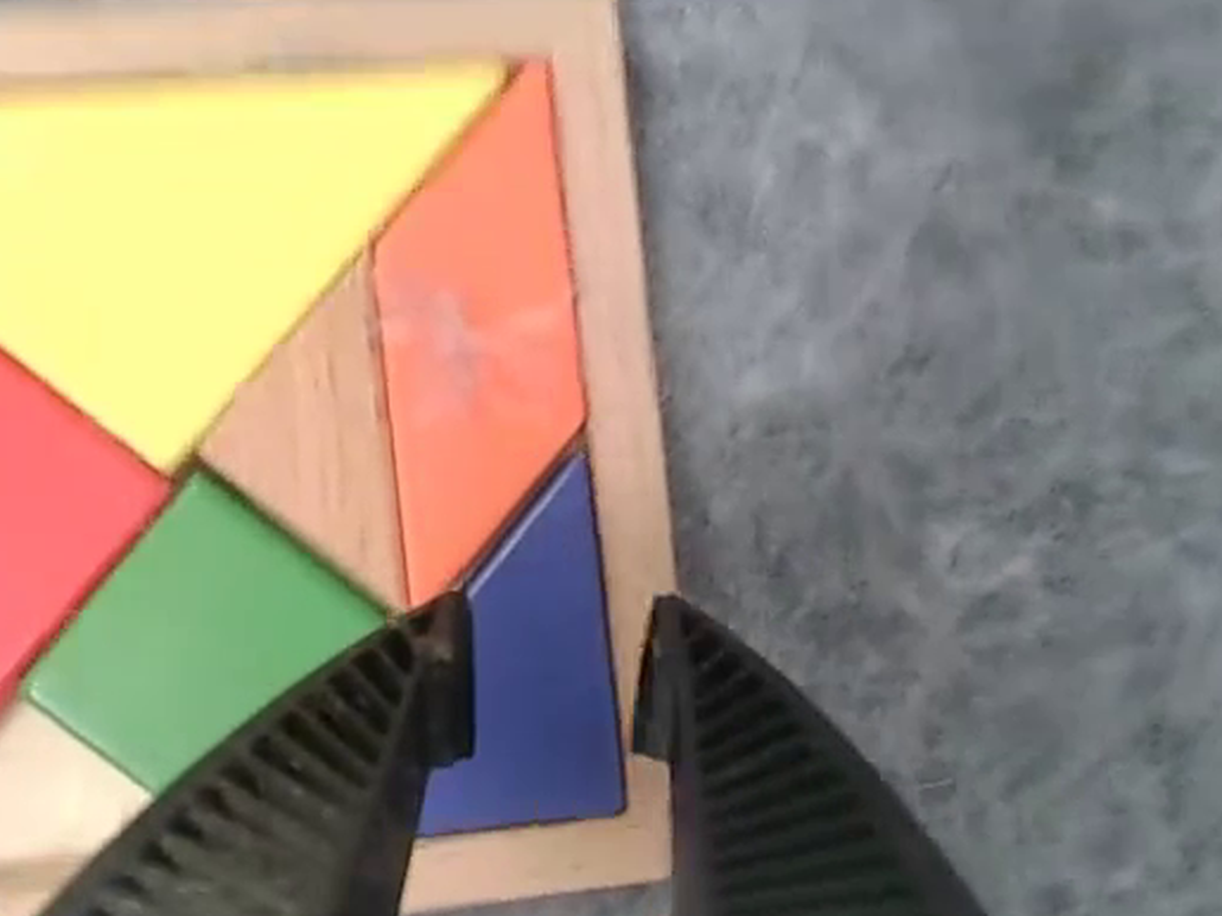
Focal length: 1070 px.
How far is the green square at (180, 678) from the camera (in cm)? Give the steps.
Real size ≈ 3.6 cm
Edges: (112, 762), (293, 541)
Apparent size = sqrt((293 - 112)^2 + (762 - 541)^2) = 286 px
Depth = focal length * real size / apparent size = 1070 * 3.6 / 286 = 13.5 cm
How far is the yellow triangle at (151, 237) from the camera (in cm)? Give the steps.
Real size ≈ 5.2 cm
Edges: (142, 81), (165, 472)
Apparent size = sqrt((165 - 142)^2 + (472 - 81)^2) = 392 px
Depth = focal length * real size / apparent size = 1070 * 5.2 / 392 = 14.2 cm
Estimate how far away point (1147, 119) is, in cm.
15.8
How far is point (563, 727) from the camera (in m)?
0.148
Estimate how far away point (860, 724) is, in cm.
15.2
